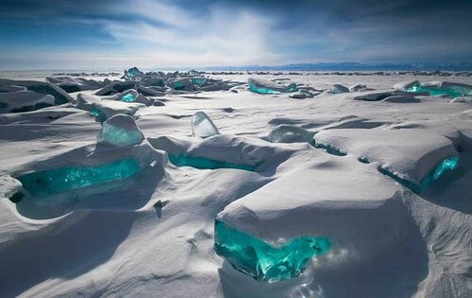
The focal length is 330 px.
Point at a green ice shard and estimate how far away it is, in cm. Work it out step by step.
Pixel: (77, 177)
Edge pixels: (23, 185), (139, 166)
Span in pixels = √((139 − 23)² + (185 − 166)²) = 118 px
Real span ≈ 98.1 cm
Distance from the camera = focal length × real span / span in pixels = 330 × 98.1 / 118 = 274.3 cm
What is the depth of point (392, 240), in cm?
188.0
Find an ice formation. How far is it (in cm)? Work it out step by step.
Pixel: (313, 213)
Edge pixels: (215, 237), (400, 200)
Span in pixels = √((400 − 215)² + (237 − 200)²) = 189 px
Real span ≈ 107.0 cm
Distance from the camera = focal length × real span / span in pixels = 330 × 107.0 / 189 = 186.8 cm
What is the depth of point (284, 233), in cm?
176.2
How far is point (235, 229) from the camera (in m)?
1.790
